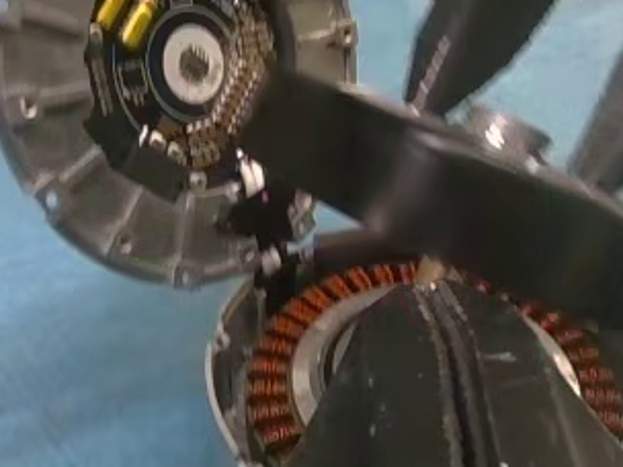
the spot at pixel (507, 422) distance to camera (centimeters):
7
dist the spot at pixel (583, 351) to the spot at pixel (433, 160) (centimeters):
9
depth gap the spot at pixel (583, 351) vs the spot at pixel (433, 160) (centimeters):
7
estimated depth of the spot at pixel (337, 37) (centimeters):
19
